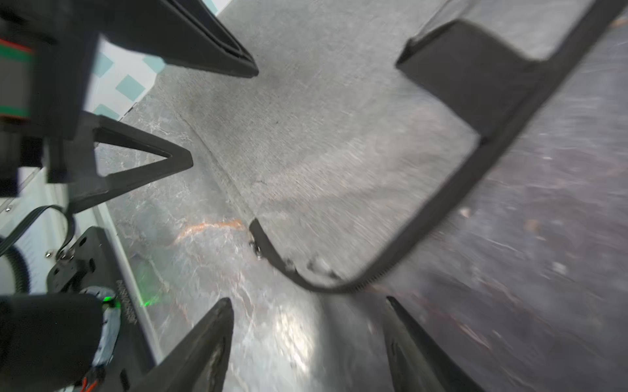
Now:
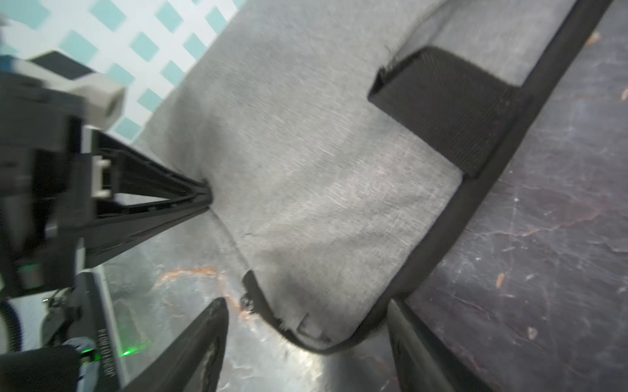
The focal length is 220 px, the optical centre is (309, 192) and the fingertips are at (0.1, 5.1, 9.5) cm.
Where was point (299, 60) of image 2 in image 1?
[327, 31]
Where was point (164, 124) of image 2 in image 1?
[176, 74]
